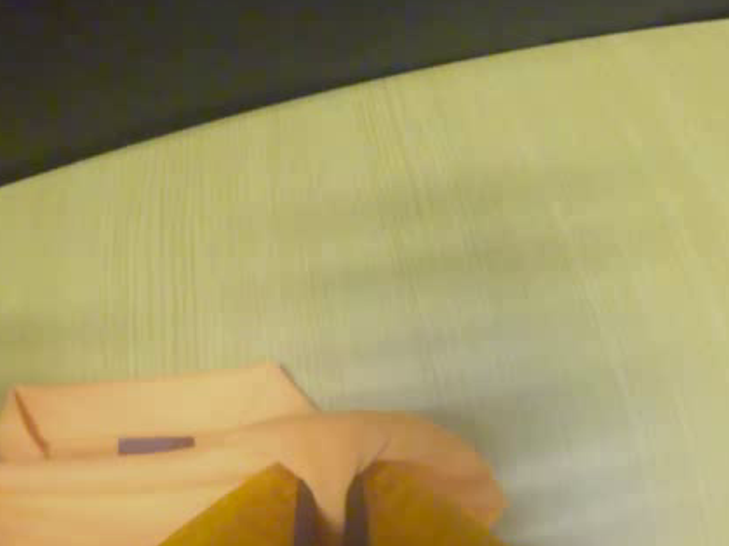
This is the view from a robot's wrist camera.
The actual distance between point <634, 206> and the collar @ <150, 406> is close to 26.8 cm.
The actual distance between point <333, 273> and point <267, 327> is close to 4.5 cm.
The actual distance between point <399, 65> and point <604, 176> is close to 14.9 cm.
The actual distance between point <672, 426> and point <282, 188> is close to 24.8 cm.
The collar @ <150, 406> appears at a camera distance of 24.1 cm.
Point <282, 188> sits 31.0 cm from the camera.
In this image, the depth of point <333, 273> is roughly 28.0 cm.
